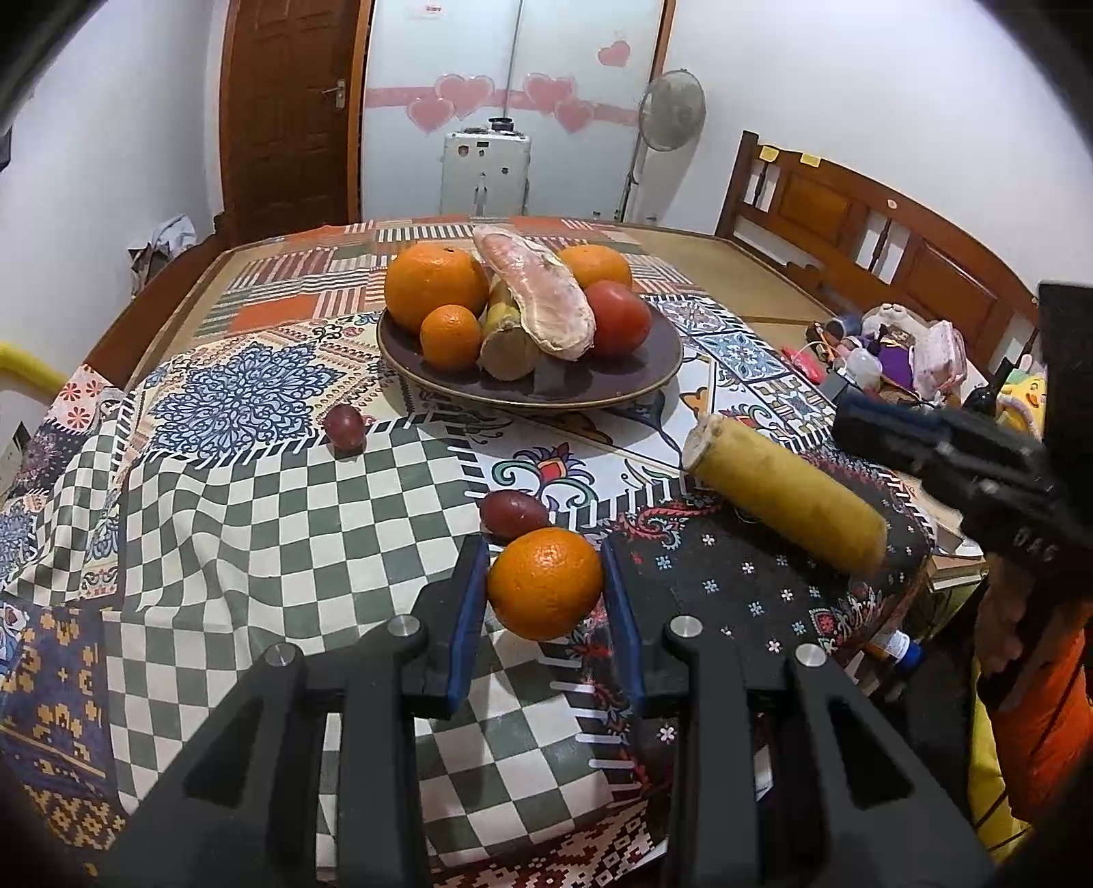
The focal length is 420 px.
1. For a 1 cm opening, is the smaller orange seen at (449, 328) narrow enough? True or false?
false
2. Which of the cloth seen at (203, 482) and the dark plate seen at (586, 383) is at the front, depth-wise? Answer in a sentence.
The cloth is the nearer one.
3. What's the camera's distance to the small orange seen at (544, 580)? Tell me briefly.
Estimated at 10 cm.
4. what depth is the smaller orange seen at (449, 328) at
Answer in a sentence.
That's 21 cm.
